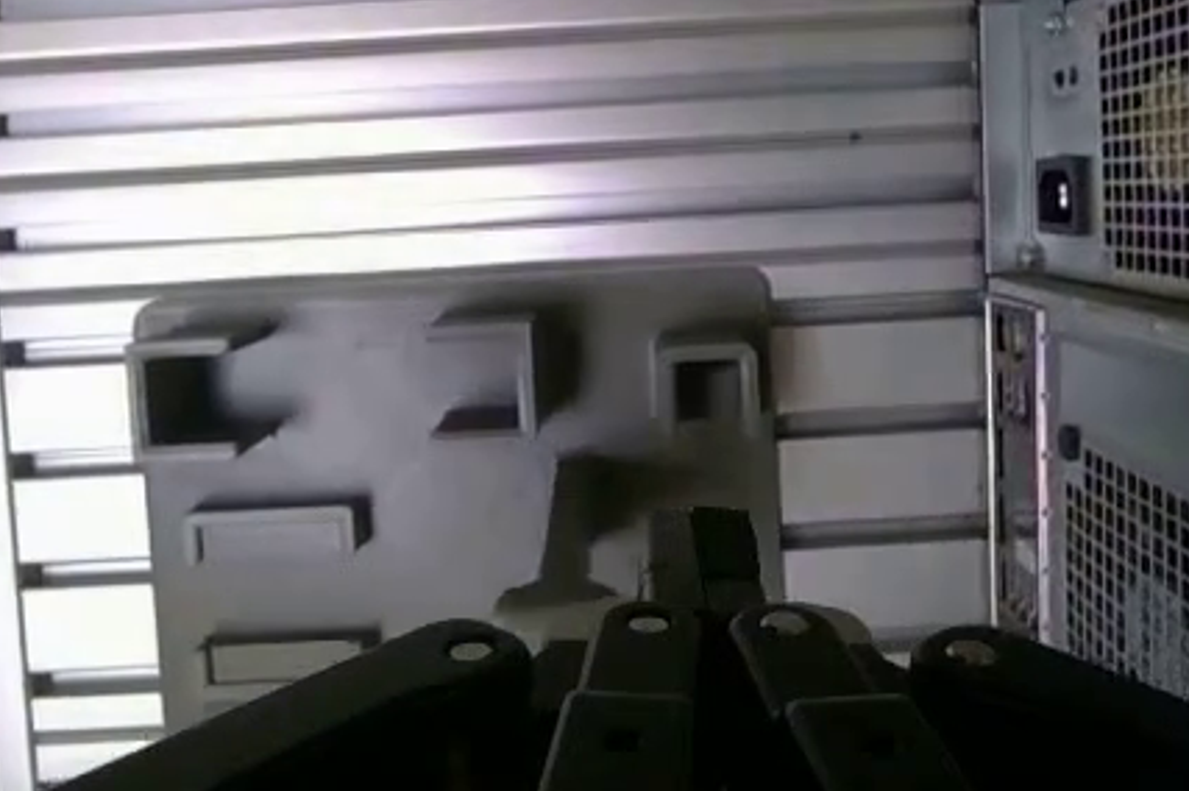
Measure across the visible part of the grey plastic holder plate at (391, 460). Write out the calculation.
Real size ≈ 21.6 cm
Edges: (149, 515), (775, 446)
Size in the image = √((775 - 149)² + (515 - 446)²) = 630 px
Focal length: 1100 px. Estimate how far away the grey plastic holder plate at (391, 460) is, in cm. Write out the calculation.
Distance = focal length · real size / size in the image = 1100 · 21.6 / 630 = 37.7 cm
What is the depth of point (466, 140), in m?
0.38
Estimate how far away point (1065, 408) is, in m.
0.31
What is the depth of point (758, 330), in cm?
37.7
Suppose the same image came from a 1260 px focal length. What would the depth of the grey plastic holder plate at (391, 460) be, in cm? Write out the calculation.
Distance = focal length · real size / size in the image = 1260 · 21.6 / 630 = 43.2 cm
